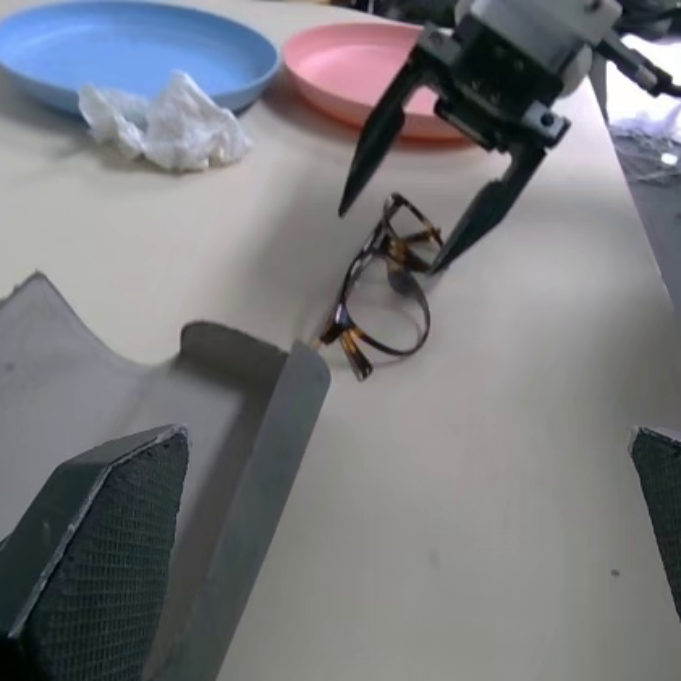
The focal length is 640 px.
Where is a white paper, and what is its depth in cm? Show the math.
Pixel: (180, 130)
Endpoints: (94, 136), (231, 114)
Size in the image = √((231 - 94)² + (136 - 114)²) = 139 px
Actual size ≈ 8.2 cm
Depth = focal length · actual size / size in the image = 640 · 8.2 / 139 = 37.8 cm
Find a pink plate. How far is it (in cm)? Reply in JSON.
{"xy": [342, 65], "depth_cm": 51.0}
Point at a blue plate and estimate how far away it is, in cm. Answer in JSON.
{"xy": [65, 47], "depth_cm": 46.8}
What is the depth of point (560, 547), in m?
0.213
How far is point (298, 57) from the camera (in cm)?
48.7
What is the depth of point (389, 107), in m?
0.297
